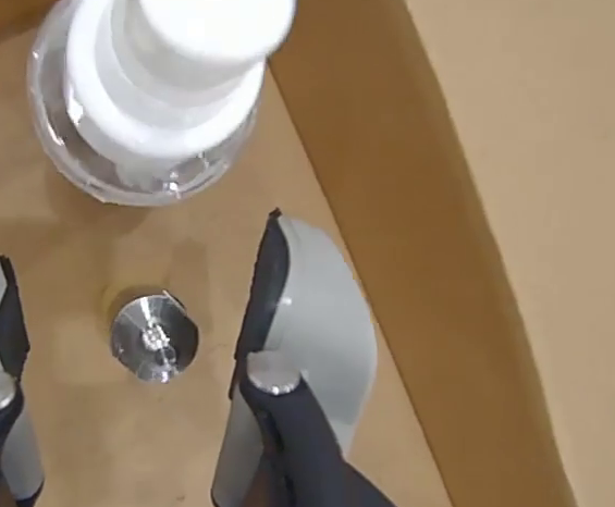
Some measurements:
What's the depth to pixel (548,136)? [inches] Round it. 7 in
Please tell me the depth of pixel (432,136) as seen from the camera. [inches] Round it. 6 in
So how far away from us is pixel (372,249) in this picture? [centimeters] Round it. 20 cm
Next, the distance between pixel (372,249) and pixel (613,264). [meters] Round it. 0.07 m
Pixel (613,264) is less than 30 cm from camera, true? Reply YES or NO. YES
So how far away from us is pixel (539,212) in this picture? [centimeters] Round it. 16 cm
